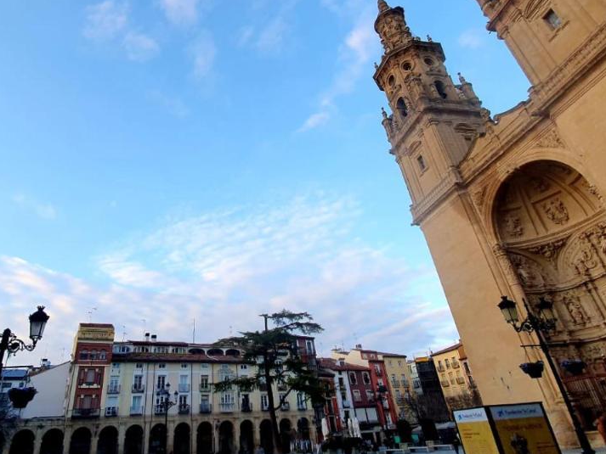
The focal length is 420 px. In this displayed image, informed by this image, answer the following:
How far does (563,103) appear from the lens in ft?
70.2

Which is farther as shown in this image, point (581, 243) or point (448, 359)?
point (448, 359)

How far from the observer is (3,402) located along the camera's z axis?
114 feet

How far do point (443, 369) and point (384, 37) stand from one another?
181 feet

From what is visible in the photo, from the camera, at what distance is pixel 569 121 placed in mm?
21089

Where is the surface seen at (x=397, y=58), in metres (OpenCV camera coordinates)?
(7.34, -14.16, 35.10)

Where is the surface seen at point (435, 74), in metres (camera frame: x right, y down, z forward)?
(9.88, -12.17, 33.86)

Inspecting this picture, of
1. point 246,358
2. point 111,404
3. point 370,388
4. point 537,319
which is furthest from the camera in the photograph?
point 370,388

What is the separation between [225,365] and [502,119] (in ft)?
134

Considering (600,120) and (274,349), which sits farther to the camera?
(274,349)

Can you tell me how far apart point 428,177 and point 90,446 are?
44.0 m

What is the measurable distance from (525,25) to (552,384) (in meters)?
18.6

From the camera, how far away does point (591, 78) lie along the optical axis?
2002cm

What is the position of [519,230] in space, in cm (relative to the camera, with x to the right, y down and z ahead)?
(1176, -5, 2619)

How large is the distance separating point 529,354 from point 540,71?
47.3 feet

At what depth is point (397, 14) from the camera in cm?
3790

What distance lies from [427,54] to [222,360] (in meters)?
40.1

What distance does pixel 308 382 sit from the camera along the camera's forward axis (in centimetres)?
3108

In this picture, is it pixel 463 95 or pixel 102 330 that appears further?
pixel 102 330

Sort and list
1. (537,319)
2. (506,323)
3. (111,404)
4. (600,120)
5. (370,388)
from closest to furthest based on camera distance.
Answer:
(537,319), (600,120), (506,323), (111,404), (370,388)

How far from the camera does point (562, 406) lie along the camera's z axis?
21.2m

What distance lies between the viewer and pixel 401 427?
47.6 m

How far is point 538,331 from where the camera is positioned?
451 inches
